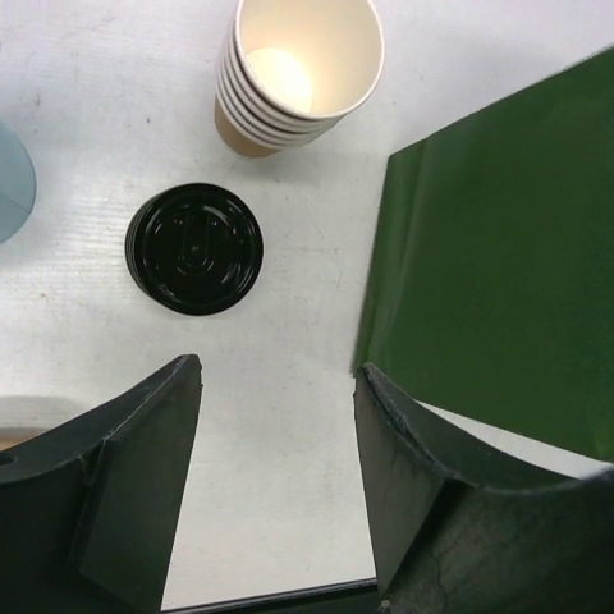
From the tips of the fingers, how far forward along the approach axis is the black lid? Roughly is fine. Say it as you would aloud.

Eighteen centimetres

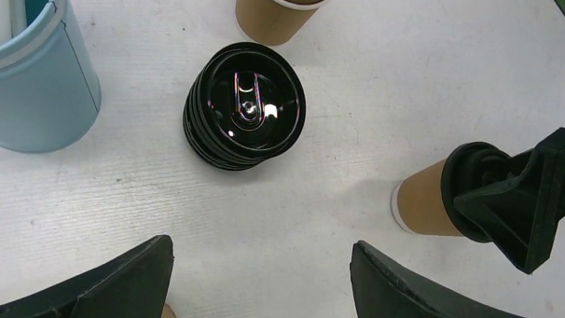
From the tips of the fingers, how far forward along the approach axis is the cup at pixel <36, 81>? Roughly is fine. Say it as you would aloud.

Ten centimetres

